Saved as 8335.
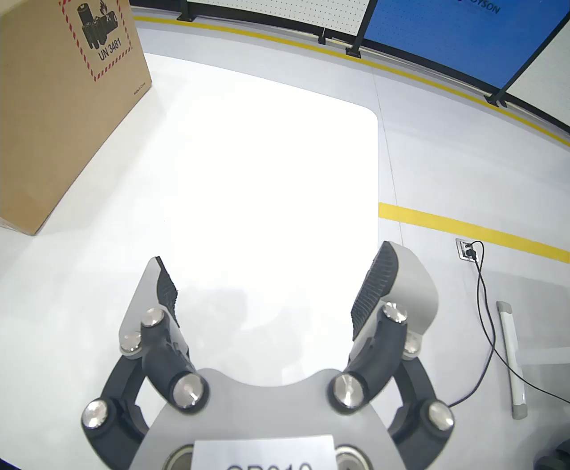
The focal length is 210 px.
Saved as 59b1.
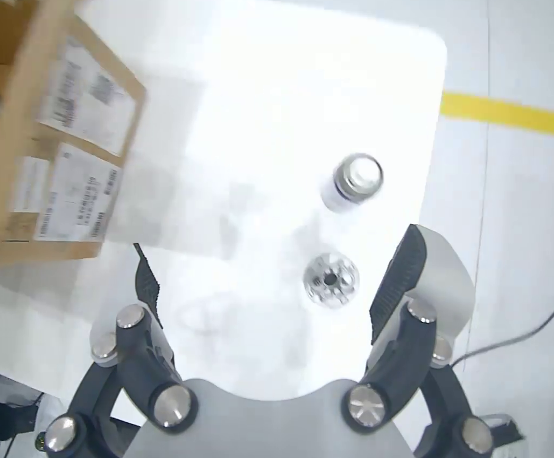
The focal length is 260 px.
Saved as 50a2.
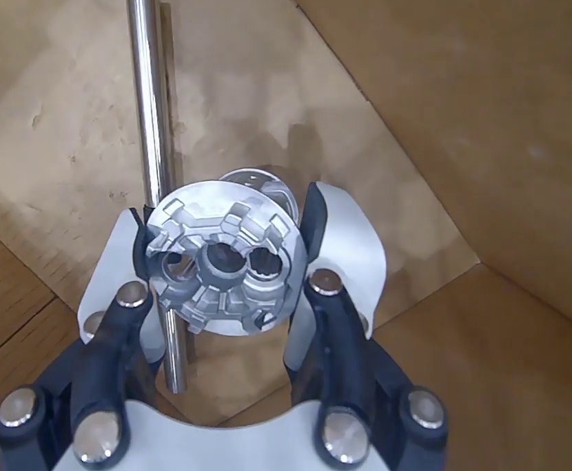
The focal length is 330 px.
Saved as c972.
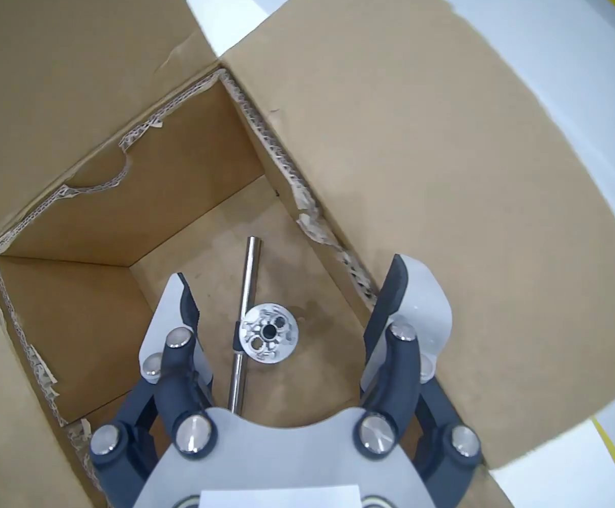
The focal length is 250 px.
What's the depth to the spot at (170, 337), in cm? 8.2
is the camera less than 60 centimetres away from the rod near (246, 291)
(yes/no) Yes.
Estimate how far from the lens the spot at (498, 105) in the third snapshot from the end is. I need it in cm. 90.1
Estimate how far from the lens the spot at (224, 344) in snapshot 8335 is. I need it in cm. 20.7
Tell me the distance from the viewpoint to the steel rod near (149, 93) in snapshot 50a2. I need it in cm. 15.0
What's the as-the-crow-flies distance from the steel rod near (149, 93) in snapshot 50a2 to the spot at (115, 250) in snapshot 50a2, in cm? 9.1
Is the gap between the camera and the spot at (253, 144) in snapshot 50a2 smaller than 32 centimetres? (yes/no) Yes.
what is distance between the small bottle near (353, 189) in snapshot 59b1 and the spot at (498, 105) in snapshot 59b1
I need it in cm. 110.1
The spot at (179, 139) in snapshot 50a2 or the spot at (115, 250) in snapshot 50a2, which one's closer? spot at (115, 250) in snapshot 50a2
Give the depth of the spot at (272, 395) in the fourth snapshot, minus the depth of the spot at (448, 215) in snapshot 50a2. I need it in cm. 8.3
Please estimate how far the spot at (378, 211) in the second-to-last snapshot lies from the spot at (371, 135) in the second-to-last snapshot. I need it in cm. 4.5
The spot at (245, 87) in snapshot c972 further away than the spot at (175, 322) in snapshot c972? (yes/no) Yes.
